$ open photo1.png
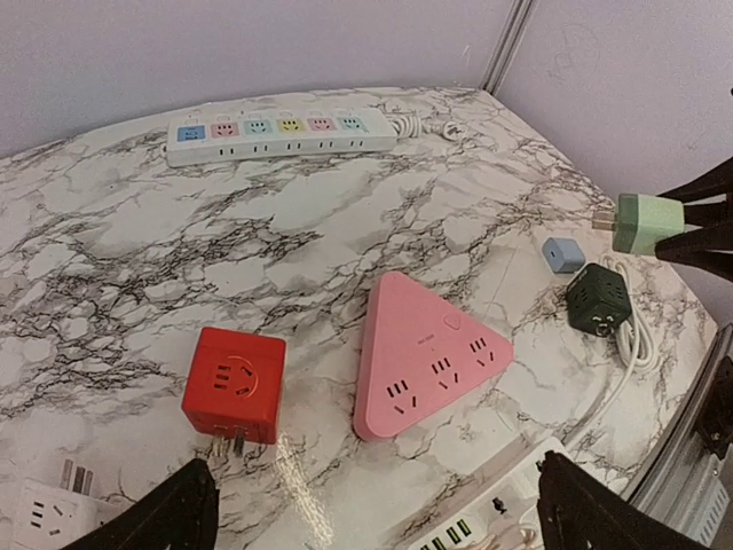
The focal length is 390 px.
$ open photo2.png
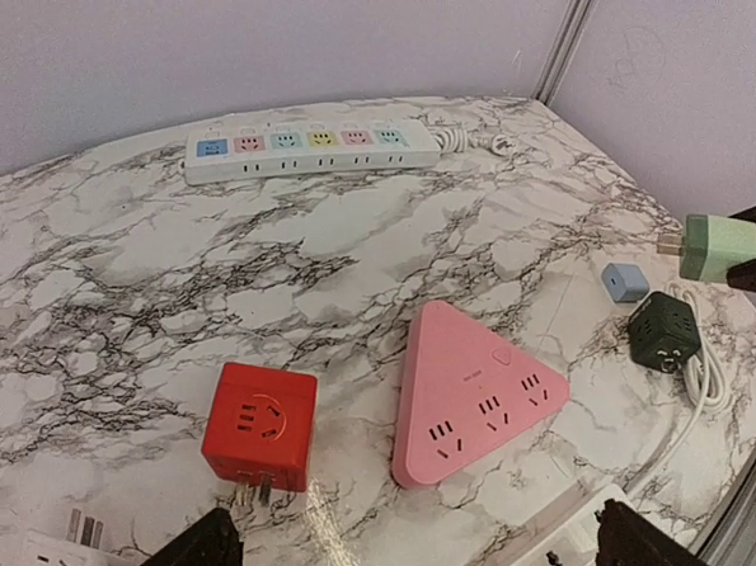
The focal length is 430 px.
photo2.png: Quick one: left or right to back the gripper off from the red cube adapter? right
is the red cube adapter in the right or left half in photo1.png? left
